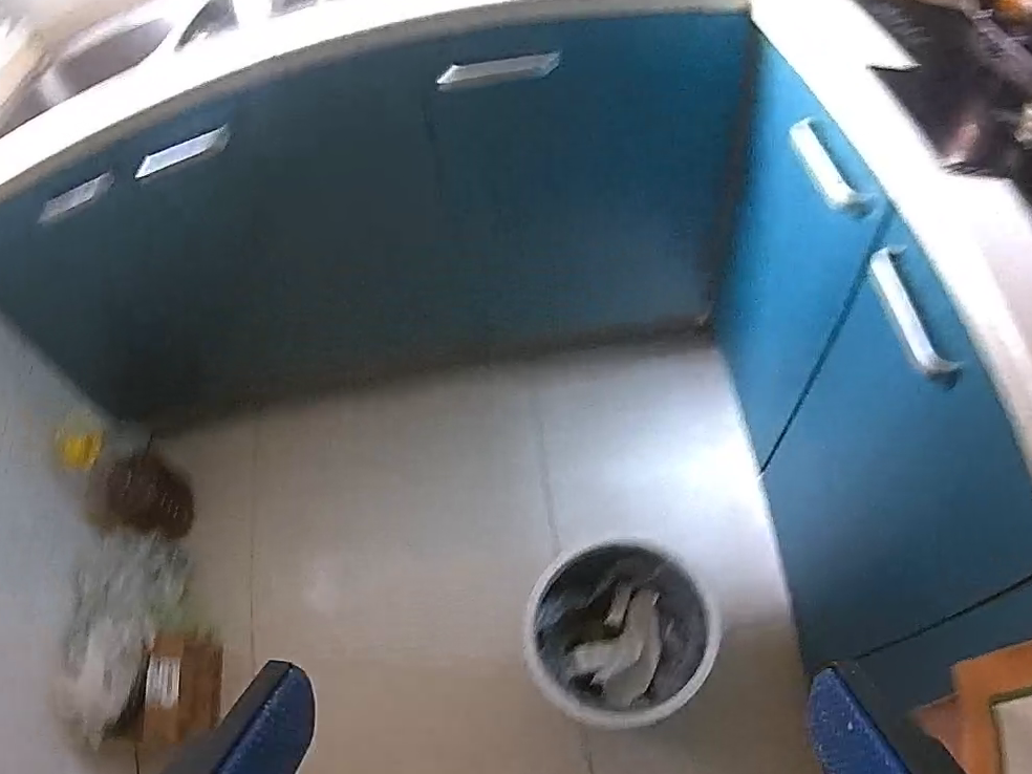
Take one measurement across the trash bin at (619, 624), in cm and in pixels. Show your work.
Real span ≈ 25.7 cm
Edges: (525, 635), (719, 635)
Span in pixels = 719 - 525 = 194 px
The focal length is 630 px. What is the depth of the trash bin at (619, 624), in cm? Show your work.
Distance from the camera = focal length * real span / span in pixels = 630 * 25.7 / 194 = 83.5 cm
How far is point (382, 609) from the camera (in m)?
1.100
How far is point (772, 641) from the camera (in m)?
1.028
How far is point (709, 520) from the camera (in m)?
1.130
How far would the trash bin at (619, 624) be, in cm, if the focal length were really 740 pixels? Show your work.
Distance from the camera = focal length * real span / span in pixels = 740 * 25.7 / 194 = 98.0 cm
